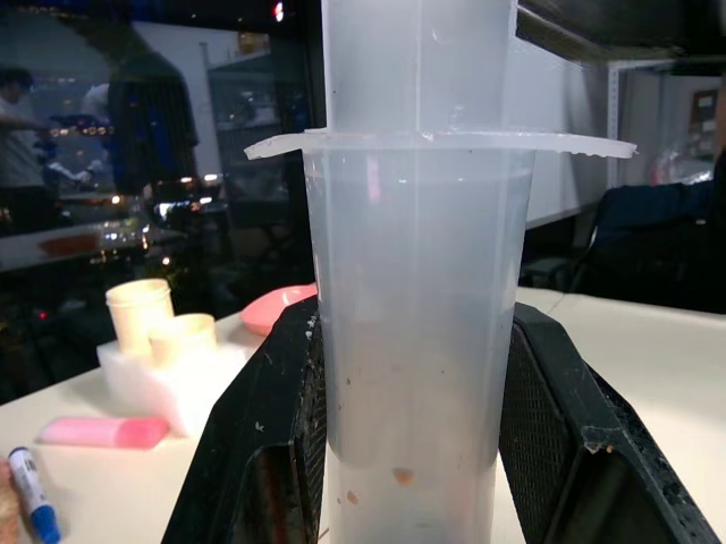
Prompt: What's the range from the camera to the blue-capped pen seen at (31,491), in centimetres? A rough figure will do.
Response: 34 cm.

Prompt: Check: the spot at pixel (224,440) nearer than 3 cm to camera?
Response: Nope.

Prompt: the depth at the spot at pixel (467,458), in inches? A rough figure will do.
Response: 3 in.

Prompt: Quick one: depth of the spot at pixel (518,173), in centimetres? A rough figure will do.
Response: 7 cm.

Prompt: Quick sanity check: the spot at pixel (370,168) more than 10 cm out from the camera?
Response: Nope.

